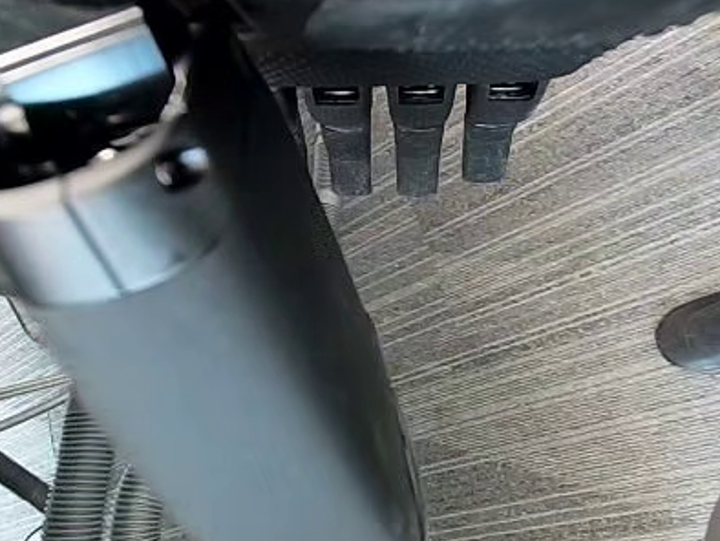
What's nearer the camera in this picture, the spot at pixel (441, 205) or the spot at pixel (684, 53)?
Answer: The spot at pixel (684, 53)
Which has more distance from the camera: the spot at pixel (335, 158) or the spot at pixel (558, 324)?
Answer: The spot at pixel (558, 324)
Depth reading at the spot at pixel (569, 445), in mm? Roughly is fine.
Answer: Around 626 mm
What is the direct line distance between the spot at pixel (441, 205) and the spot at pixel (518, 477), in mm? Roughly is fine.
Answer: Around 341 mm
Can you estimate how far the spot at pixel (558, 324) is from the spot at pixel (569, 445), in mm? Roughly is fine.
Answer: Around 134 mm
